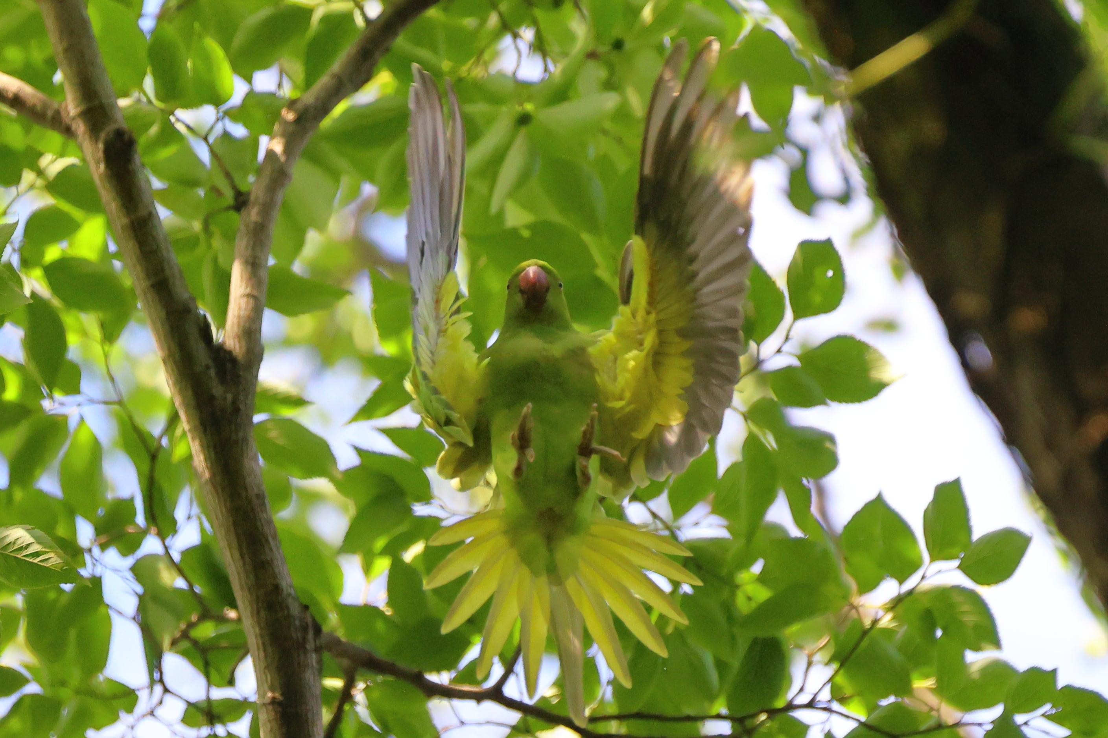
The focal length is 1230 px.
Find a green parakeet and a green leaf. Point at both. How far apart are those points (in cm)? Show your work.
Green parakeet: pixel (579, 383), depth ~ 48.0 cm
Green leaf: pixel (748, 489), depth ~ 46.2 cm
Offset in the image plane ~ 7.4 cm
Depth offset = 48.0 - 46.2 = 1.8 cm
Distance = sqrt(offset in the image plane**2 + depth offset**2) = sqrt(7.4**2 + 1.8**2) = 7.6 cm
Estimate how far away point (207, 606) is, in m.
0.487
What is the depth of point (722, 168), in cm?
43.9
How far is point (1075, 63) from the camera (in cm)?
30.0
